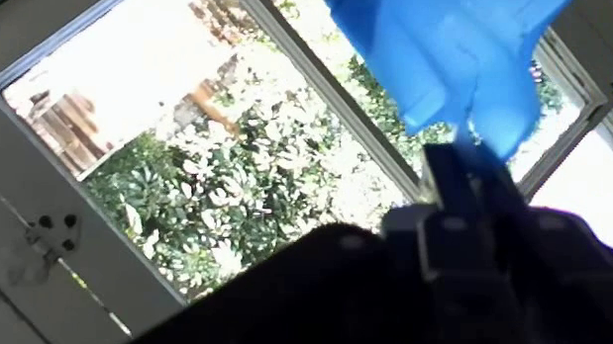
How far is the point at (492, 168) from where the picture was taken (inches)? 6.0
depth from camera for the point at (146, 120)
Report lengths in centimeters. 67.7
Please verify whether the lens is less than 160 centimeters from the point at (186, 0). Yes
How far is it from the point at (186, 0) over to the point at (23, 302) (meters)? 0.306
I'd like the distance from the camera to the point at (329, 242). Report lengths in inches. 4.7
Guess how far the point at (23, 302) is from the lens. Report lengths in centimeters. 60.6
